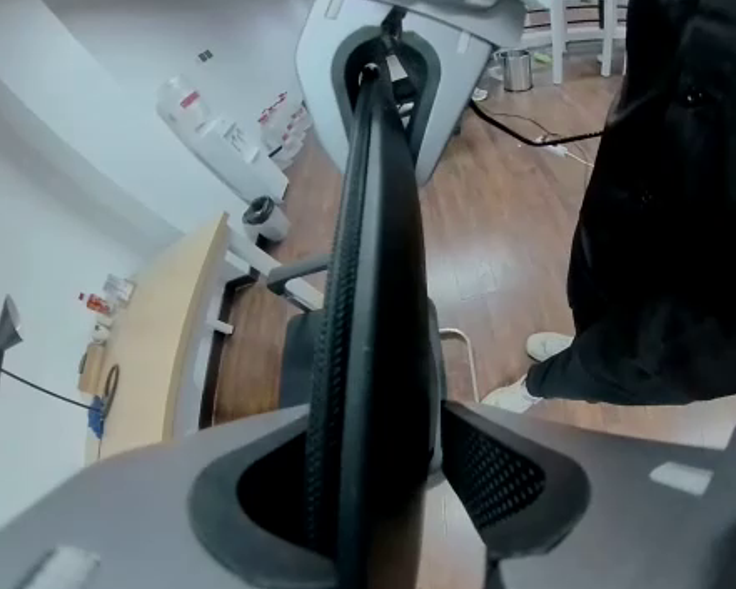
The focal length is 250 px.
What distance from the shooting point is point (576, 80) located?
1.230 m

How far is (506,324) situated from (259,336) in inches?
56.12

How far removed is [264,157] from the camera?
1.999 m

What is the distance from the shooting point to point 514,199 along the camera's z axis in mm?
1114

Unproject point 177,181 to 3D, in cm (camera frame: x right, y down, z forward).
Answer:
(-121.0, -68.6, 129.9)

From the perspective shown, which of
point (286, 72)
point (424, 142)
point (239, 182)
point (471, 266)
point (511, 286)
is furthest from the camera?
point (286, 72)

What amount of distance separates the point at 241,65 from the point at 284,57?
1.363m

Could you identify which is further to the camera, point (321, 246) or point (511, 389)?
point (321, 246)

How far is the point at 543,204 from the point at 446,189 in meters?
0.550

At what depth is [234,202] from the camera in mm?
1734

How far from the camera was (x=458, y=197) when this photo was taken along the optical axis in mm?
1280

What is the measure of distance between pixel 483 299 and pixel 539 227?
459 millimetres

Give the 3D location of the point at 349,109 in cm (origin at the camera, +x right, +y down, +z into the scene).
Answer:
(-1.0, -8.8, 10.2)

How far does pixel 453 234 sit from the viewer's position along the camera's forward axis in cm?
120.2

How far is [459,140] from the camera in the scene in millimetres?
1474

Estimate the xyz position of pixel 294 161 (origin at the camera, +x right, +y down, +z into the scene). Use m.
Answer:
(-0.818, -1.432, 2.472)

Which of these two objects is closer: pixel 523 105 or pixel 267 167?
pixel 523 105

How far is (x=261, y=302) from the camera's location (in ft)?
5.552

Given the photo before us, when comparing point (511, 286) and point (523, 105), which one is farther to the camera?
point (523, 105)

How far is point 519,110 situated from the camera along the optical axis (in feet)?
4.438

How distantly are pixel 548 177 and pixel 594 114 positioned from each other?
799 mm

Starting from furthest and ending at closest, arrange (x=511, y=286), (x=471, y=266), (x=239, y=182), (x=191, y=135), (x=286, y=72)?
1. (x=286, y=72)
2. (x=239, y=182)
3. (x=191, y=135)
4. (x=471, y=266)
5. (x=511, y=286)

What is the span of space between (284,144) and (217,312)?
6.145 ft
